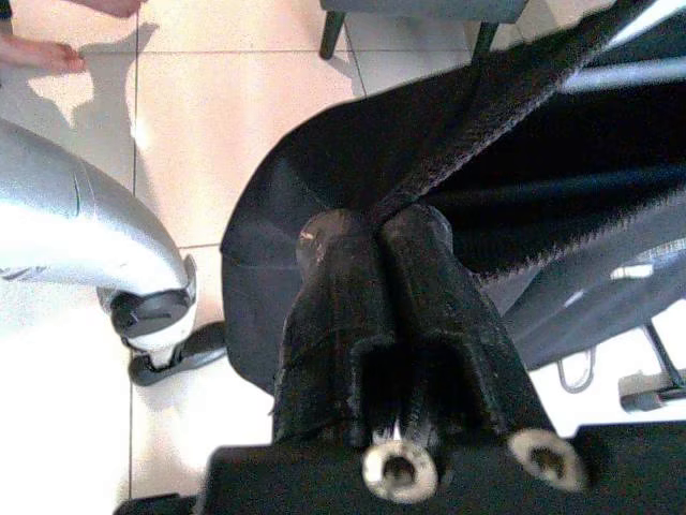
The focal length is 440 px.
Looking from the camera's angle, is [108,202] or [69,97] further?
[69,97]

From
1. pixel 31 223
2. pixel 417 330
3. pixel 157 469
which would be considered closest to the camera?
pixel 417 330

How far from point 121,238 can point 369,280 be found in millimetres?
308

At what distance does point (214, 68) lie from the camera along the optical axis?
986mm

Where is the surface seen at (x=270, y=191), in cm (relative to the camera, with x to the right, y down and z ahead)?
(-2.4, -2.0, 14.4)

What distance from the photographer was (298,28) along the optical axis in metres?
1.08

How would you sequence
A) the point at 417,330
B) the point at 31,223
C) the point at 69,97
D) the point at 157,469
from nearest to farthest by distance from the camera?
the point at 417,330 → the point at 31,223 → the point at 157,469 → the point at 69,97

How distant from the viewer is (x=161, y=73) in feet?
3.15

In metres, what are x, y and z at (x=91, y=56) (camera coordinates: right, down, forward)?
(-0.563, -0.437, 0.953)

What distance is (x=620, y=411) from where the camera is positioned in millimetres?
795

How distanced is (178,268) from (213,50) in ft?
2.59

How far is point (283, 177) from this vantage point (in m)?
0.14

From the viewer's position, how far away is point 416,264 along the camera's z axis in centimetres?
7.0

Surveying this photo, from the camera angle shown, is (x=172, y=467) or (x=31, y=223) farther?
(x=172, y=467)

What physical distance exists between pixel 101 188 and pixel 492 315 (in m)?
0.31

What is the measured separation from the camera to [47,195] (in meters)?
0.26

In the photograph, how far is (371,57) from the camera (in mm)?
1043

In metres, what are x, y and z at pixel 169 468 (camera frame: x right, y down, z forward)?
(-0.270, 0.337, 0.664)

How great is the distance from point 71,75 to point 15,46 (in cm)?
10.5

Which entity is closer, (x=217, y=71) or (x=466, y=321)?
(x=466, y=321)

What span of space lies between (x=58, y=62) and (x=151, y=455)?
82.1 centimetres

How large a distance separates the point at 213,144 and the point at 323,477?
3.040ft

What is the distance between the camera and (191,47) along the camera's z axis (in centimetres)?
101.2
